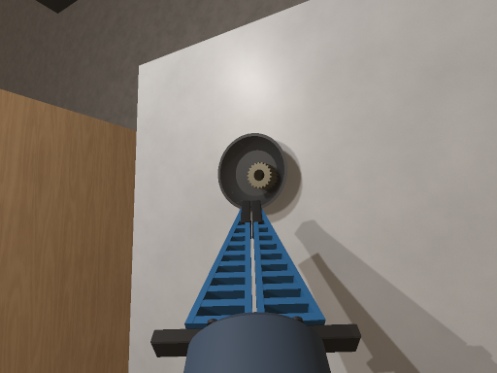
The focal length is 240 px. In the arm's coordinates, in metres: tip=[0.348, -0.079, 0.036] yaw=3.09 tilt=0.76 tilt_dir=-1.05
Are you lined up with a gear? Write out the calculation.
Gear: pixel (257, 175)
Where the gripper would land if lowered straight down: (275, 208)
Offset right in the image: about -0.012 m
Offset up in the image: about 0.033 m
Image right, in the arm's axes = (cos(yaw), sin(yaw)) = (cos(3.09), sin(3.09)) = (-0.999, 0.052)
Image up, in the arm's axes = (-sin(yaw), cos(yaw)) = (-0.052, -0.999)
Move = offset right * image right + offset up * image up = -0.012 * (-0.999, 0.052) + 0.033 * (-0.052, -0.999) = (0.010, -0.034) m
New position = tip + move = (0.348, -0.079) + (0.010, -0.034) = (0.358, -0.113) m
Distance to move = sqrt(0.010^2 + (-0.034)^2) = 0.035 m
Lined up (within 0.02 m)? 0.035 >= 0.02, so no
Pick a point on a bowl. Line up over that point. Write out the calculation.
Bowl: pixel (241, 163)
Where the gripper would land if lowered straight down: (275, 208)
Offset right in the image: about -0.037 m
Offset up in the image: about 0.049 m
Image right, in the arm's axes = (cos(yaw), sin(yaw)) = (cos(3.09), sin(3.09)) = (-0.999, 0.052)
Image up, in the arm's axes = (-sin(yaw), cos(yaw)) = (-0.052, -0.999)
Move = offset right * image right + offset up * image up = -0.037 * (-0.999, 0.052) + 0.049 * (-0.052, -0.999) = (0.034, -0.051) m
New position = tip + move = (0.348, -0.079) + (0.034, -0.051) = (0.382, -0.130) m
Distance to move = sqrt(0.034^2 + (-0.051)^2) = 0.061 m
Lined up to begin with (within 0.02 m)? 0.061 >= 0.02, so no
